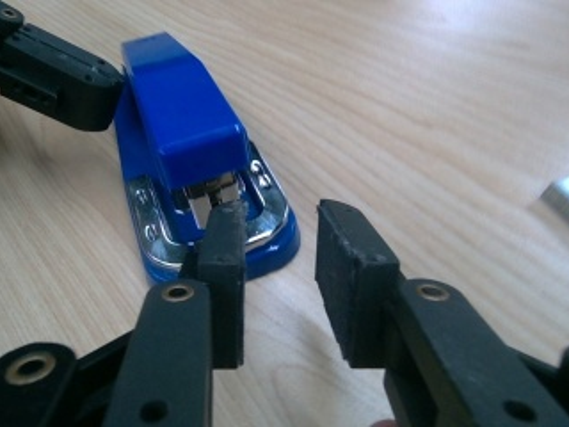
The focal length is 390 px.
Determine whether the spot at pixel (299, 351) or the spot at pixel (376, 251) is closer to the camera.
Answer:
The spot at pixel (376, 251)
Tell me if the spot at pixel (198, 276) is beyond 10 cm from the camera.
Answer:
Nope
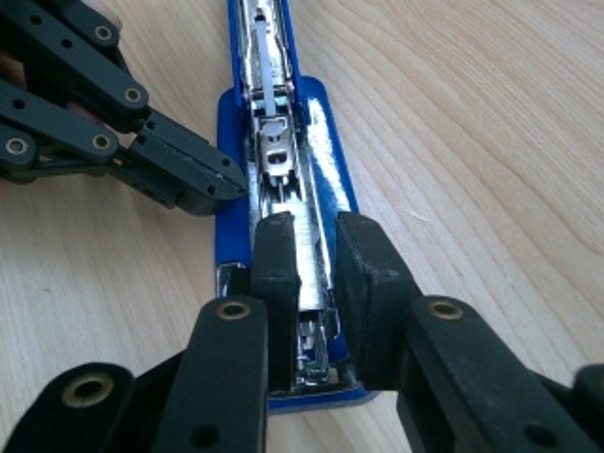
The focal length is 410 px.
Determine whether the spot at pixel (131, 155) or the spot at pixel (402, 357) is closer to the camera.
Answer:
The spot at pixel (402, 357)
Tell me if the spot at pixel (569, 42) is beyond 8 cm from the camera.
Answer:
Yep
